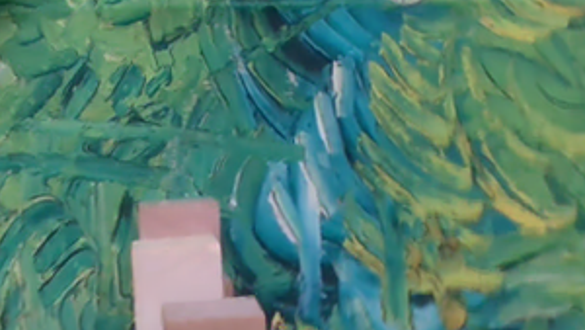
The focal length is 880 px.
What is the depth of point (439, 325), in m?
0.359
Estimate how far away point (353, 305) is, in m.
0.357
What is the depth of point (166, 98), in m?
0.354
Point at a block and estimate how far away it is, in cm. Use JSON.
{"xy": [178, 264], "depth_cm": 29.1}
